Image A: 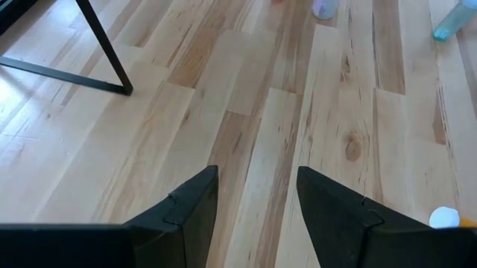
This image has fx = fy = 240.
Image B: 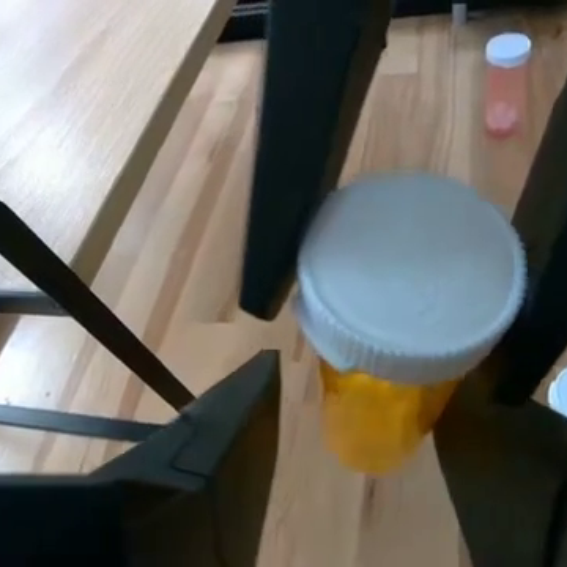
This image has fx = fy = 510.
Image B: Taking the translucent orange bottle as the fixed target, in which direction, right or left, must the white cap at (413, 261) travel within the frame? right
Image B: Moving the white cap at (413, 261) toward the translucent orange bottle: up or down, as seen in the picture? up
